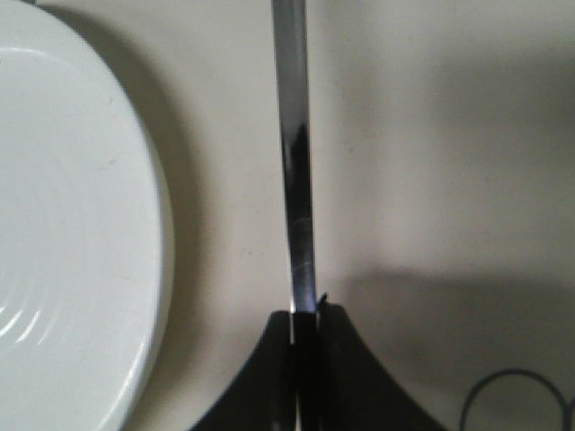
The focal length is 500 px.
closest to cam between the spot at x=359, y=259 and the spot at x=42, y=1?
the spot at x=359, y=259
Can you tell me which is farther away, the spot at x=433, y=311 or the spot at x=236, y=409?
the spot at x=433, y=311
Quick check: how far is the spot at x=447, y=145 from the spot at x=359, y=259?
about 4.0cm
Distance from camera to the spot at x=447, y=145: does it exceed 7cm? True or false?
true
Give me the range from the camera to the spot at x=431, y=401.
about 13.6cm
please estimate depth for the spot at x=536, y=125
about 13.3cm
